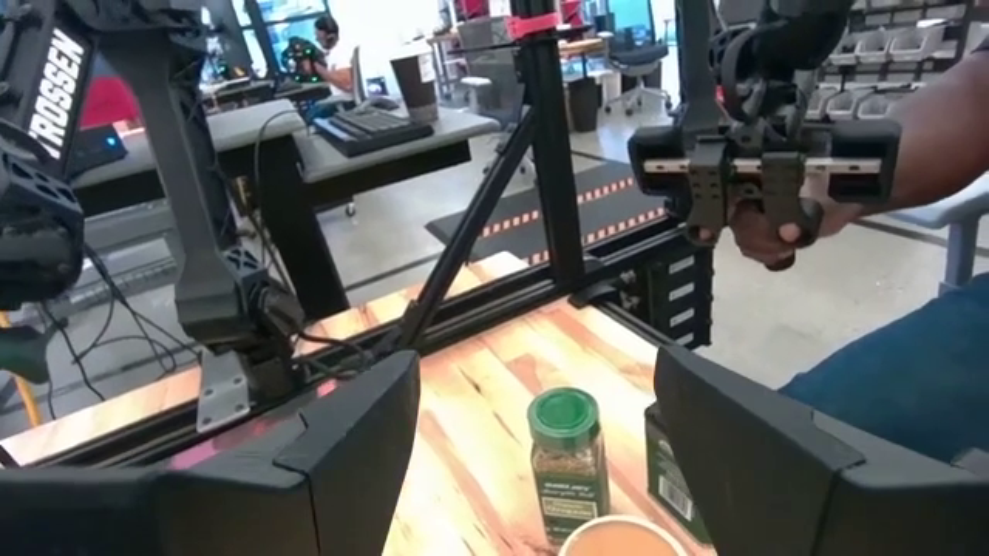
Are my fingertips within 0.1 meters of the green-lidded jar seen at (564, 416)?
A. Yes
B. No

B

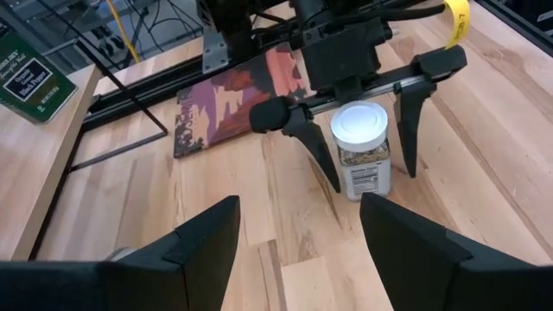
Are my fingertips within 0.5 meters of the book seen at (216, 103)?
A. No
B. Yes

B

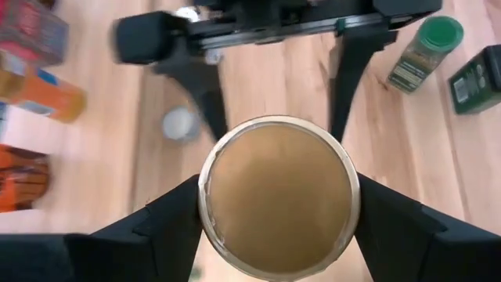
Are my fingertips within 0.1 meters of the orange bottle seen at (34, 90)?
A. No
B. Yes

A

